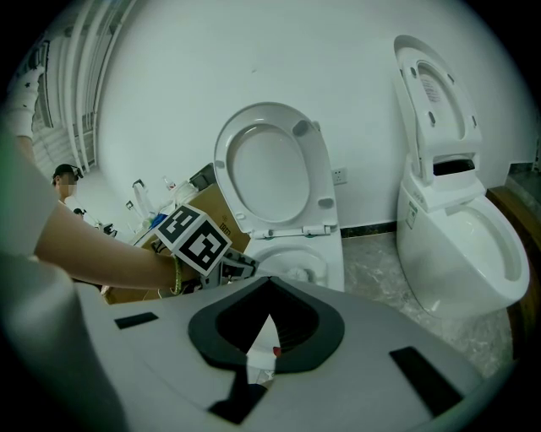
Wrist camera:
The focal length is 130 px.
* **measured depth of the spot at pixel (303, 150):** 28.4 centimeters.
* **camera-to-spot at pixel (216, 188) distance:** 64.3 centimeters.
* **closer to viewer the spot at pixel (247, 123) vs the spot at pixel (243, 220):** The spot at pixel (247, 123).
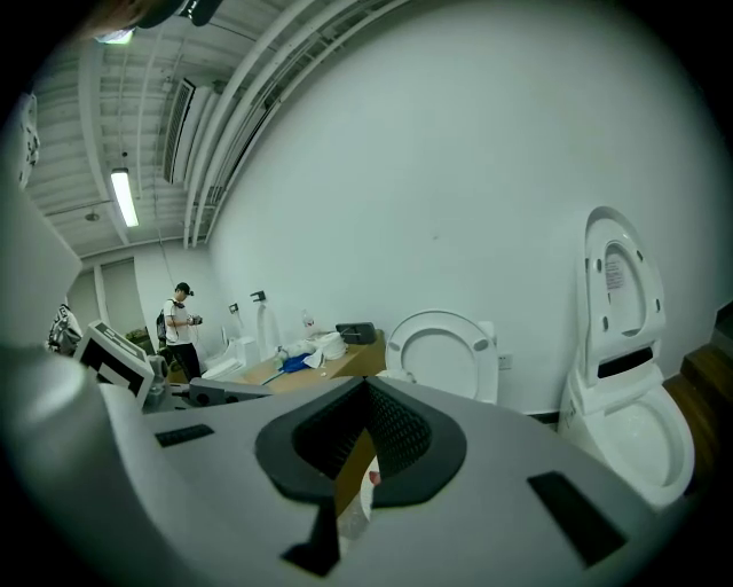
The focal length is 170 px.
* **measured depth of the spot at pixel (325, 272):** 107.3 centimeters.
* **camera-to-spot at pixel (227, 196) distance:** 179.2 centimeters.
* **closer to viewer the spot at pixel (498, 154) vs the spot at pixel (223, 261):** The spot at pixel (498, 154).
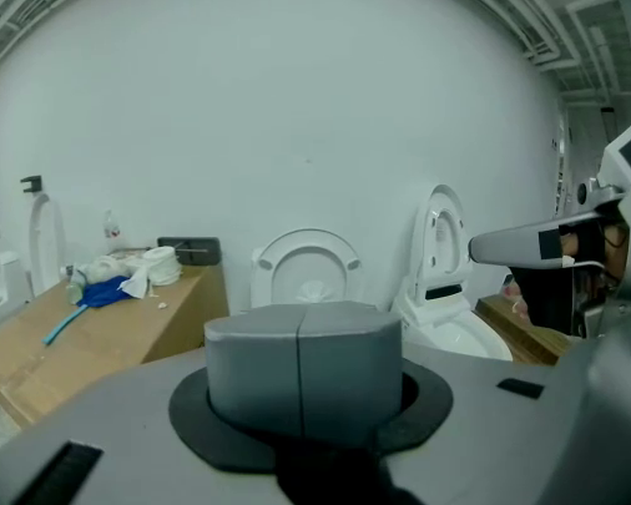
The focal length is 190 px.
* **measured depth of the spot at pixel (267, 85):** 59.3 centimeters.
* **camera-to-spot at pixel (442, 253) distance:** 86.9 centimeters.
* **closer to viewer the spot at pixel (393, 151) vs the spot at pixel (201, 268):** The spot at pixel (201, 268).
